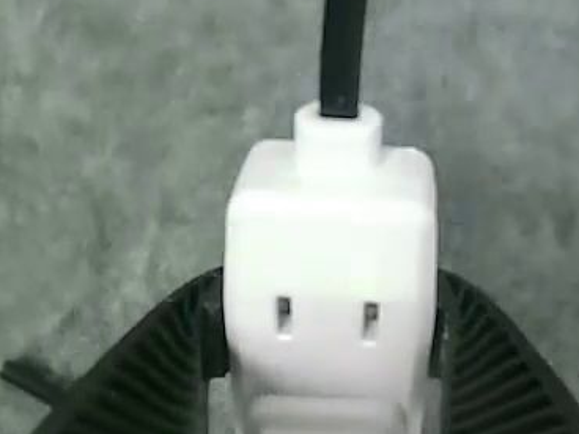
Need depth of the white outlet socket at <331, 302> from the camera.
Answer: 0.111 metres
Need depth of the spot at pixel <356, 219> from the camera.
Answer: 0.108 metres
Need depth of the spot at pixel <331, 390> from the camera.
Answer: 0.114 metres
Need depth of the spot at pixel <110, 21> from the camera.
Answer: 0.138 metres
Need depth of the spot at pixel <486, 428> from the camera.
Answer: 0.091 metres
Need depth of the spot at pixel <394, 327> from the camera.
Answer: 0.111 metres
